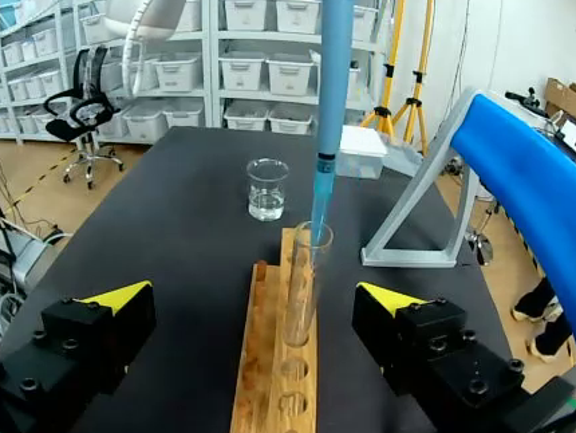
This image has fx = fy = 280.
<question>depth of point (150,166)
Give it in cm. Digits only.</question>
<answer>55.9</answer>
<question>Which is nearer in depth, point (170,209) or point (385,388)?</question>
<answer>point (385,388)</answer>
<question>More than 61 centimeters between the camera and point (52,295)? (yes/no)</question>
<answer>No.</answer>
